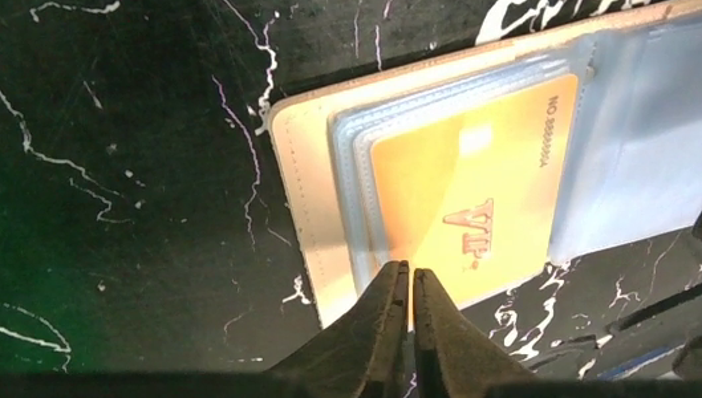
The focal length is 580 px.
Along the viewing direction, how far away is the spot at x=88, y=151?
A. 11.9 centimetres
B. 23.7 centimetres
A
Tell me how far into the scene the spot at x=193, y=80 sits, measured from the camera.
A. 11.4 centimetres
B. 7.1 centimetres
A
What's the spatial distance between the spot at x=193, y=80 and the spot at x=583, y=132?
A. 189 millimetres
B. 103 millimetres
B
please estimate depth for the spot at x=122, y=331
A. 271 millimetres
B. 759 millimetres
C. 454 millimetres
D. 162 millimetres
D
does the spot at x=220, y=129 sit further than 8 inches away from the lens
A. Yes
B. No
B
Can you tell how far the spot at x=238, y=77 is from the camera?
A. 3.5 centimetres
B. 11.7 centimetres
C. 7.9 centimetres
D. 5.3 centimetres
B
